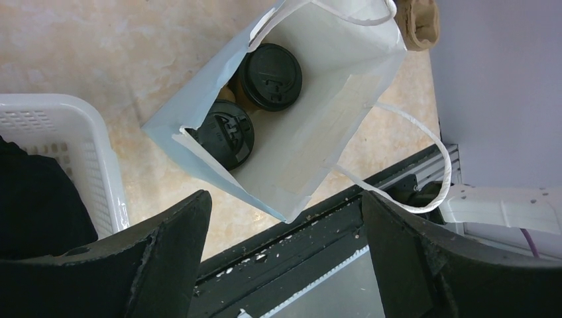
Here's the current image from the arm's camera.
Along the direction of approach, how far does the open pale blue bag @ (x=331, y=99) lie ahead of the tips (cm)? Approximately 17.1cm.
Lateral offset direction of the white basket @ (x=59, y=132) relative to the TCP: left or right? I'd say left.
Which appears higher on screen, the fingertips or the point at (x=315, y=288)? The fingertips are higher in the photo.
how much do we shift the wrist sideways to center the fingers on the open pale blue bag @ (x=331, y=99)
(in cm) 5.0cm right.
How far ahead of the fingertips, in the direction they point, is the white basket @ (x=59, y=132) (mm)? It's 163mm.
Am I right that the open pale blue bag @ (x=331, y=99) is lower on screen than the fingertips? No.
